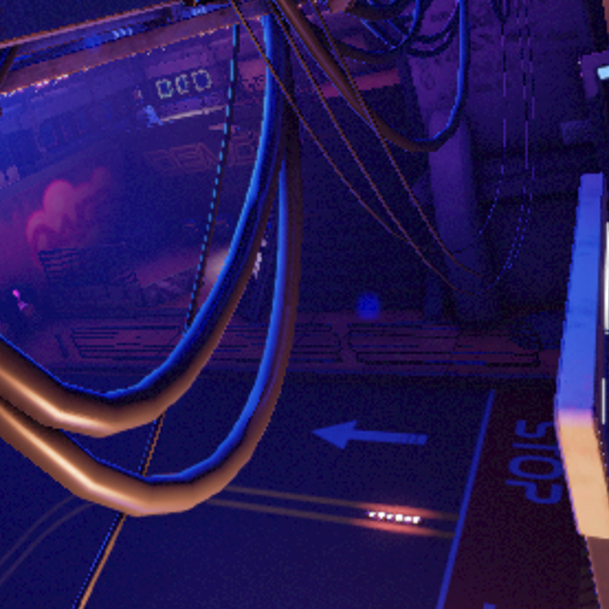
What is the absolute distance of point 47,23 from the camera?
2.11m

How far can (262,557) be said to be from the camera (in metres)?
15.9

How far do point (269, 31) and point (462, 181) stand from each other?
1537 cm

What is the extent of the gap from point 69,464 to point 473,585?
1216 centimetres

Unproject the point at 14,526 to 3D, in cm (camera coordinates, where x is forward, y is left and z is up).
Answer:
(1856, 746, -546)

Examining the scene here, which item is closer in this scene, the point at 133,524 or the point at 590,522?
the point at 590,522

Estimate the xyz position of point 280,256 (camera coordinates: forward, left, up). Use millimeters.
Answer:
(5926, 227, 436)

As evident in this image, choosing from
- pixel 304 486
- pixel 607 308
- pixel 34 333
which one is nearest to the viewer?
pixel 607 308

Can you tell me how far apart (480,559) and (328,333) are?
975cm

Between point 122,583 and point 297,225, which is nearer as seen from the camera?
point 297,225

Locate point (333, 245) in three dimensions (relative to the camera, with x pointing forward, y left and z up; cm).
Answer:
(2630, -93, 234)

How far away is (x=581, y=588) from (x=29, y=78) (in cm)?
1300

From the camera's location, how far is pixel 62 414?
10.6ft

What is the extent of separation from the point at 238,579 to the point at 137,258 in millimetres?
22112

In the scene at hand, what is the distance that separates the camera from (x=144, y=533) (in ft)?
56.8

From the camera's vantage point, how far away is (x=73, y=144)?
33.2m

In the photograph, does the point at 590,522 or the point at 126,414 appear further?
the point at 590,522

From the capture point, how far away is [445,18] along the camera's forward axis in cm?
1914

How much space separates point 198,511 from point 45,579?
3.68 m

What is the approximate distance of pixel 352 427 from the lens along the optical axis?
19148 millimetres

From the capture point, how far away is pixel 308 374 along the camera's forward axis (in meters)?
21.6

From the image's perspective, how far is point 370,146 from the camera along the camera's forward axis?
92.7 feet

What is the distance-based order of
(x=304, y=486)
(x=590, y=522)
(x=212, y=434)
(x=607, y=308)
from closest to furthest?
(x=590, y=522) → (x=607, y=308) → (x=304, y=486) → (x=212, y=434)
